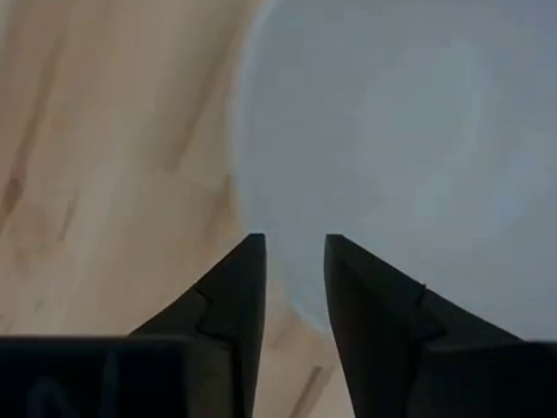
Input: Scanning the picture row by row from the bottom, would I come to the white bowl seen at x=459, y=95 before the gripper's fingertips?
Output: No.
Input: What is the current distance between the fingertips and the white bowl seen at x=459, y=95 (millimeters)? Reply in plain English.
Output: The gap from the gripper tips to the white bowl seen at x=459, y=95 is around 141 mm.
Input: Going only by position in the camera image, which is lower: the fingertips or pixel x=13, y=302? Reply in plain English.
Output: Pixel x=13, y=302 is lower in the camera image.
